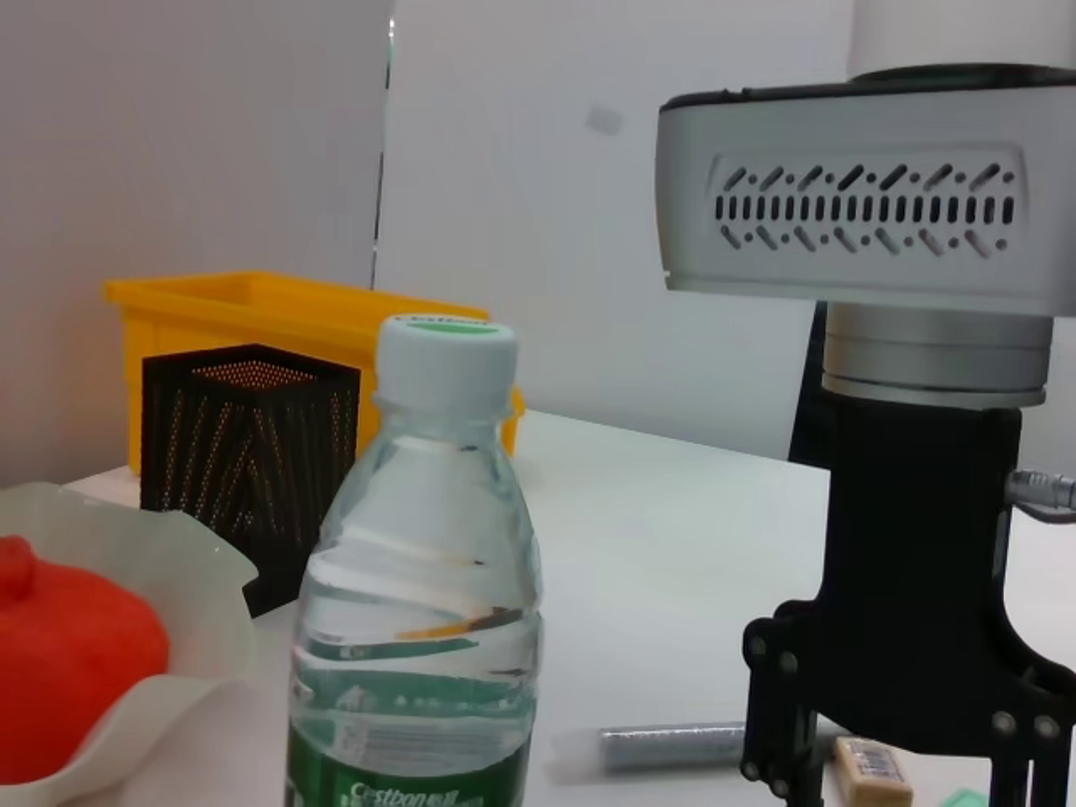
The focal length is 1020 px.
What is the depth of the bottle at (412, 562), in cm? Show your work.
Actual size ≈ 5.2 cm
Endpoints: (310, 558), (539, 569)
Size in pixels = √((539 - 310)² + (569 - 558)²) = 229 px
Distance from the camera = focal length · actual size / size in pixels = 1020 · 5.2 / 229 = 23.2 cm
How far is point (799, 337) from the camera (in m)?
0.876
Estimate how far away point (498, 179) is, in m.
0.910
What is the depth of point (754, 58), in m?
0.838
